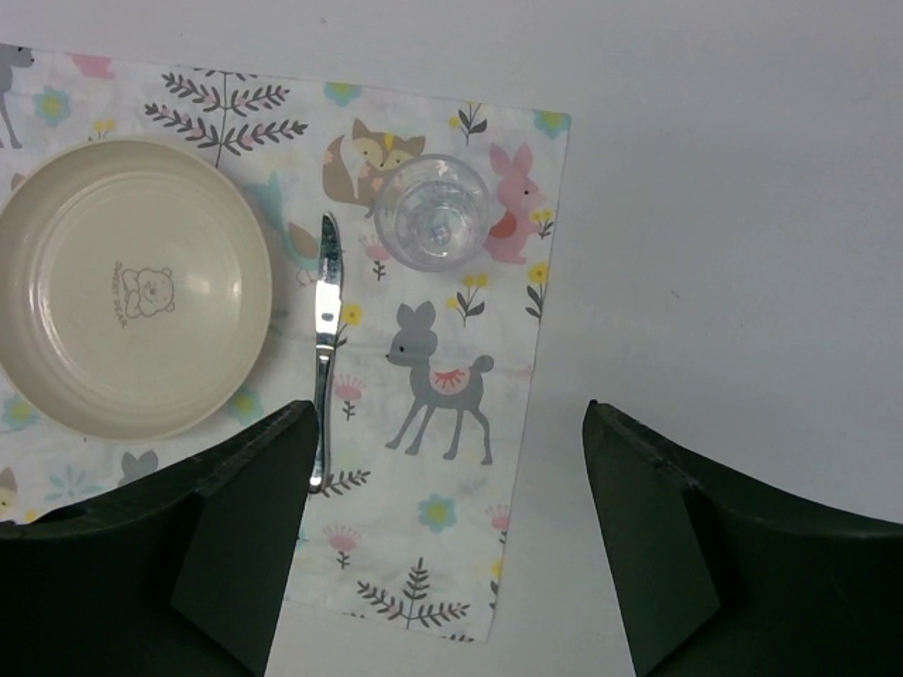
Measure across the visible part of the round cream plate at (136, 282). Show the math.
Actual span ≈ 19.9 cm
Opposite edges: (136, 140), (136, 439)
Apparent span = 439 − 140 = 299 px
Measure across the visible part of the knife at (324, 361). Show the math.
Actual span ≈ 18.7 cm
Opposite edges: (318, 491), (332, 214)
Apparent span = √((332 − 318)² + (491 − 214)²) = 277 px
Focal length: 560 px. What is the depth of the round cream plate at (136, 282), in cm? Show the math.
Depth = focal length × actual span / apparent span = 560 × 19.9 / 299 = 37.3 cm
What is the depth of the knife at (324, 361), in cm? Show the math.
Depth = focal length × actual span / apparent span = 560 × 18.7 / 277 = 37.8 cm
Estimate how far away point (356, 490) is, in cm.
37.3
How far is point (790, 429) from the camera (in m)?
0.357
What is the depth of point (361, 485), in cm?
37.3
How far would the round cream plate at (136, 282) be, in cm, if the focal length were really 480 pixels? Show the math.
Depth = focal length × actual span / apparent span = 480 × 19.9 / 299 = 31.9 cm
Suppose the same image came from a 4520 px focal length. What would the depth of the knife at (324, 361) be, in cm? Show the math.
Depth = focal length × actual span / apparent span = 4520 × 18.7 / 277 = 305.1 cm
